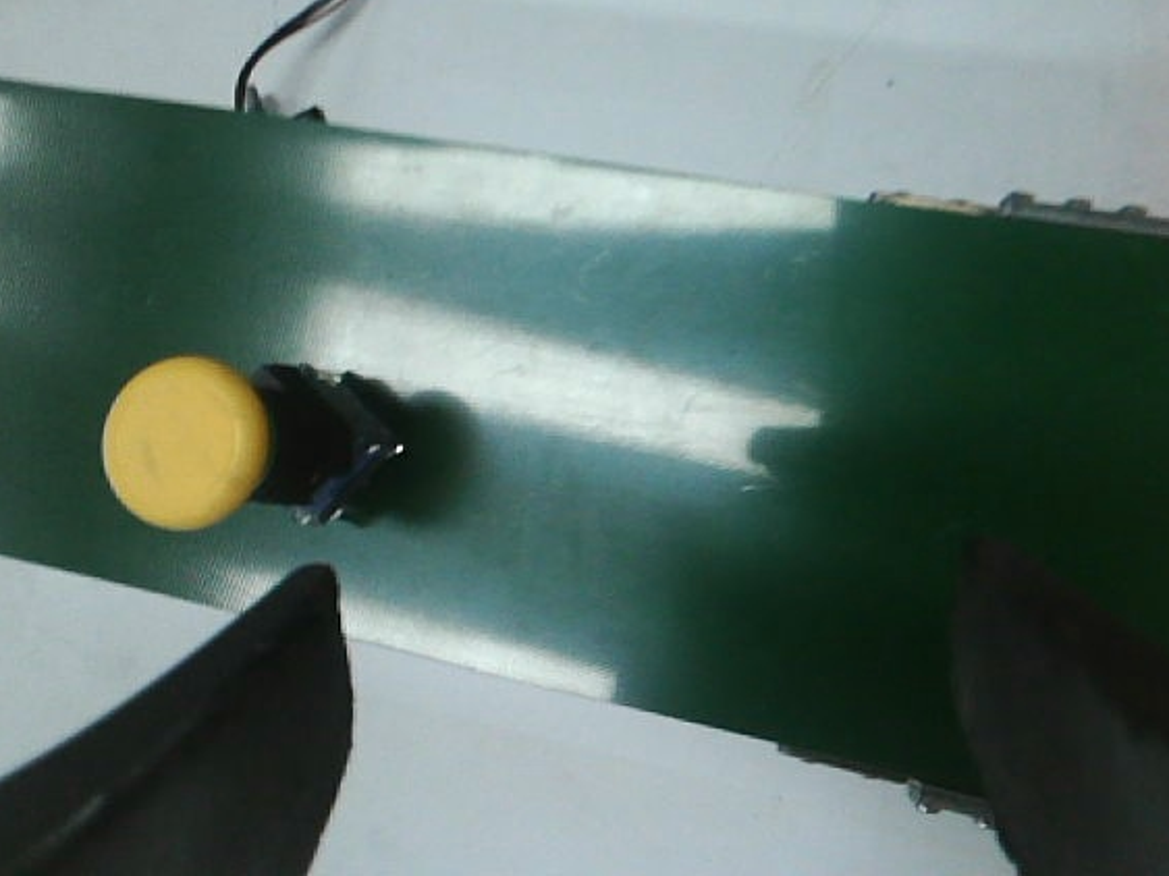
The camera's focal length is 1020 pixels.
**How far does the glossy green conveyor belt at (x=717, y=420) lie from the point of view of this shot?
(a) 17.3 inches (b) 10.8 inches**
(b)

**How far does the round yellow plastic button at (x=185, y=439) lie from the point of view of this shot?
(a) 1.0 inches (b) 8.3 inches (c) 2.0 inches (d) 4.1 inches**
(b)

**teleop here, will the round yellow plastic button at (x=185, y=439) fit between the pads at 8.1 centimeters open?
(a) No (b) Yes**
(b)

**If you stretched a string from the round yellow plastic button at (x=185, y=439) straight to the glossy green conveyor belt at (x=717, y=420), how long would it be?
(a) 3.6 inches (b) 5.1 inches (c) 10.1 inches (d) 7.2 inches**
(b)

